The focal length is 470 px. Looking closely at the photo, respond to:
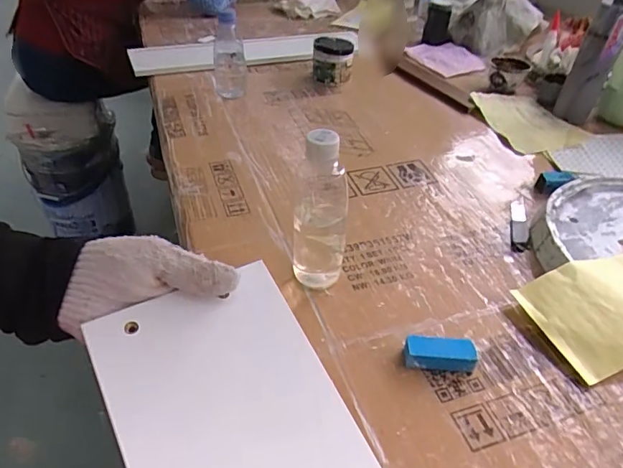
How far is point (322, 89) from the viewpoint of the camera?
2.812ft

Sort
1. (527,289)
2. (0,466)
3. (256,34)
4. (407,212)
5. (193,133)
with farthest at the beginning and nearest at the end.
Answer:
(0,466)
(256,34)
(193,133)
(407,212)
(527,289)

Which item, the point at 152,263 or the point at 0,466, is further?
the point at 0,466

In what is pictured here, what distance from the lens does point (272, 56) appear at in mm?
871

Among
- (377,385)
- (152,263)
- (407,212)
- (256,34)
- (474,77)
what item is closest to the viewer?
(152,263)

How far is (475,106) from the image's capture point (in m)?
0.814

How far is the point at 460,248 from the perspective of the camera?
590 millimetres

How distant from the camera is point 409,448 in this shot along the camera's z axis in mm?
407

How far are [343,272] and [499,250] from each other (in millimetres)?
206

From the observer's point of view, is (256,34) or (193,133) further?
(256,34)

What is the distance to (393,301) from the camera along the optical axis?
525 millimetres

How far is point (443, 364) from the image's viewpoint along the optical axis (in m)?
0.453

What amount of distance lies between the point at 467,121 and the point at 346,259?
398 millimetres

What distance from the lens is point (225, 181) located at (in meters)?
0.663

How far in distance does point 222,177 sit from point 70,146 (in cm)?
74.1

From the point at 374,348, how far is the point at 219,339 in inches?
8.31

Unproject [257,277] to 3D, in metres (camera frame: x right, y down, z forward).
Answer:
(-0.040, 0.032, 0.344)

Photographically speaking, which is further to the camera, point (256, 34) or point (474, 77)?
point (256, 34)

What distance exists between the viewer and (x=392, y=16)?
1.157 metres

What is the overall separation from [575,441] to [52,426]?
1183 millimetres

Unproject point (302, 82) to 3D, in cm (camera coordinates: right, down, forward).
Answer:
(-1.7, -28.2, 87.8)

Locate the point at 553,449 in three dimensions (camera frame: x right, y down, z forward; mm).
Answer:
(211, 189, 412)

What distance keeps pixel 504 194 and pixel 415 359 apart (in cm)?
32.4
